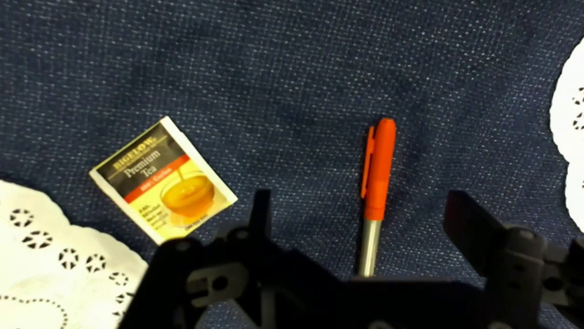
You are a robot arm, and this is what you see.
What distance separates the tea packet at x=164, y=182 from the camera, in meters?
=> Maybe 0.193m.
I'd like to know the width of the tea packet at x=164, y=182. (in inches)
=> It measures about 2.2in.
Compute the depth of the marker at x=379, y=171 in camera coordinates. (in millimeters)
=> About 203mm from the camera.
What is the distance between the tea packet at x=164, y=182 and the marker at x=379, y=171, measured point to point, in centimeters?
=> 12.7cm
